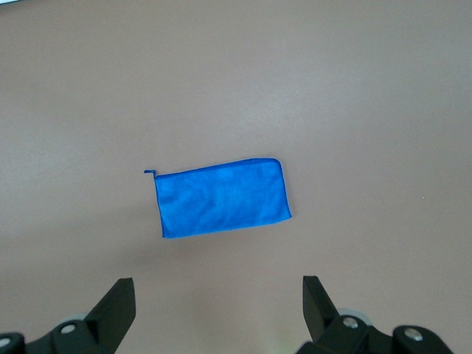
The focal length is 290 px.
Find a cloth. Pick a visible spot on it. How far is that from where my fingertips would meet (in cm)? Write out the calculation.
Where the fingertips would meet: pixel (219, 282), depth ≈ 16.4 cm
Cloth: pixel (238, 195), depth ≈ 63.8 cm
Ahead = object depth - fingertip depth = 63.8 - 16.4 = 47.4 cm
Right of the fingertips ≈ 1.3 cm
Down from the fingertips ≈ -2.2 cm
Total distance = √(ahead² + right² + down²) = √(47.4² + 1.3² + (-2.2)²) = 47.5 cm
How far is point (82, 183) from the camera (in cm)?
64.7
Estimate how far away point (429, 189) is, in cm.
63.5
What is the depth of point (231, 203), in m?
0.64
